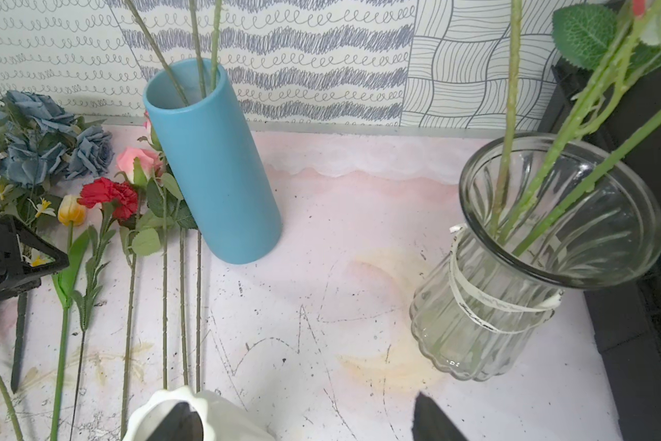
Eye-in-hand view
Prompt: To slide the blue vase horizontally in the image until it touches the leaf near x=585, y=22, which way does the blue vase move, left or right?
Response: Right.

Prompt: Where should a robot be, left or right of the blue vase, to push it away from the side edge of the picture it's nearest?
Response: Left.

Prompt: Splitting the photo down the middle, which half would be safe to throw away if the leaf is needed, right or left?
Response: Left.

Prompt: If you scatter-plot the objects' pixel coordinates on matplotlib's default y-up axes without inverting them, which of the blue vase or the leaf is plotted higher?
Response: The blue vase.

